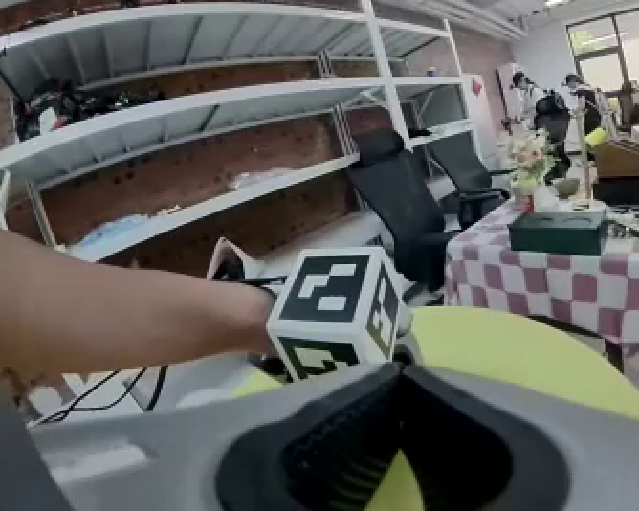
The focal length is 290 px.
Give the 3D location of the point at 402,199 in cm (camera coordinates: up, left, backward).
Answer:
(29.2, -43.2, -145.9)

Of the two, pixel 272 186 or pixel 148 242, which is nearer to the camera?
pixel 272 186

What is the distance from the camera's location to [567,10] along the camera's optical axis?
2.758 m

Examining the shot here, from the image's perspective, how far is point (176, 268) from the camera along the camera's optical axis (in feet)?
5.717

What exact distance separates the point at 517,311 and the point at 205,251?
169.5 centimetres

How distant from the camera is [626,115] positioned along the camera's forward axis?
2800 mm

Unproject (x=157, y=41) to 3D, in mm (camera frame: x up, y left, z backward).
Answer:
(1000, 860, -1183)

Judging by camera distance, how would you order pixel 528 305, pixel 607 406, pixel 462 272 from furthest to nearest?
pixel 462 272
pixel 528 305
pixel 607 406

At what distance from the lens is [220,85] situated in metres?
1.723

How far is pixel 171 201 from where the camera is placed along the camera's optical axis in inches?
67.27

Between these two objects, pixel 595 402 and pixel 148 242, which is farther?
pixel 148 242

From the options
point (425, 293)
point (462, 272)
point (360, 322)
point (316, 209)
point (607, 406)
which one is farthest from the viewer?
point (316, 209)

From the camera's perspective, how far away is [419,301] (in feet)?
6.047

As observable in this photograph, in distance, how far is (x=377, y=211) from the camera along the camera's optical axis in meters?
1.364

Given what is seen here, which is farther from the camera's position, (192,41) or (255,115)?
(255,115)

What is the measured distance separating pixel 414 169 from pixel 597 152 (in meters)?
1.033

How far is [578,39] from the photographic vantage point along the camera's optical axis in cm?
297.6

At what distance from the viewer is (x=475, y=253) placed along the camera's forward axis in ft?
2.659

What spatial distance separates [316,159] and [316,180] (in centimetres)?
16.2

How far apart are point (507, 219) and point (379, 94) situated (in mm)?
1370

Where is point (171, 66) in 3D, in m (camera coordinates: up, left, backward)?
(1.066, 0.936, -1.493)

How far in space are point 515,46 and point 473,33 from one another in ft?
5.355

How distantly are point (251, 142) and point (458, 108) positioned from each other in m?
1.831
